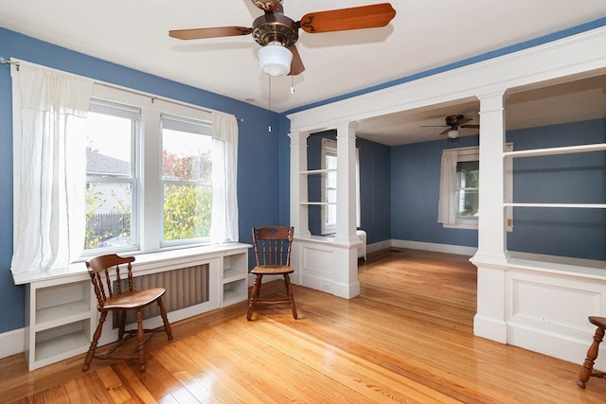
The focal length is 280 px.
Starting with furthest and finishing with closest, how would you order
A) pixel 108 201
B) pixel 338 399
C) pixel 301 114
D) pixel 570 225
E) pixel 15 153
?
pixel 570 225, pixel 301 114, pixel 108 201, pixel 15 153, pixel 338 399

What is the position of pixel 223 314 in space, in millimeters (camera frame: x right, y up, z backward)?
(-857, -1221, -3014)

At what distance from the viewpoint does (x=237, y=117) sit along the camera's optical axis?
374 centimetres

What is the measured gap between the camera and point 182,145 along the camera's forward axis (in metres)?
3.30

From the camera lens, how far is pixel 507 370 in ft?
6.63

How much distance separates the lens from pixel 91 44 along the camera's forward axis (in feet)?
7.84

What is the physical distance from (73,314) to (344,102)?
3394mm

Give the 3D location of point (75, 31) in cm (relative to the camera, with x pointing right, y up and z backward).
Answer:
(-181, 135, -221)

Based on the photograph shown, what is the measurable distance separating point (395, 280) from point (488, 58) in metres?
3.06

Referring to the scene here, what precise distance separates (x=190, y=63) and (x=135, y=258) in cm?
197

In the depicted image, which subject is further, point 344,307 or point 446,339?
point 344,307

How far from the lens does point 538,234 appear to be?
5156 millimetres

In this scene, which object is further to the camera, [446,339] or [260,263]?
[260,263]

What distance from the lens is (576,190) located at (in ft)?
15.7

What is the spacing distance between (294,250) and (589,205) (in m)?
3.13

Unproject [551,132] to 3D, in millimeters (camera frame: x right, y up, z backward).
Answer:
(4500, 1251, -5035)

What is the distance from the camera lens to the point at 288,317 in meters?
2.94

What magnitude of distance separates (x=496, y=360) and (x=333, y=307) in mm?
1564

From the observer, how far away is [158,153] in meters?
3.02

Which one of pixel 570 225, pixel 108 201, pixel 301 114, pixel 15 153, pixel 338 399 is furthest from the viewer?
pixel 570 225

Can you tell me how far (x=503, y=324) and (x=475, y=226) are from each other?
3.93 meters

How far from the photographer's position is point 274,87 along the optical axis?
329cm

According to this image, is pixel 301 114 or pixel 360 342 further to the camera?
pixel 301 114
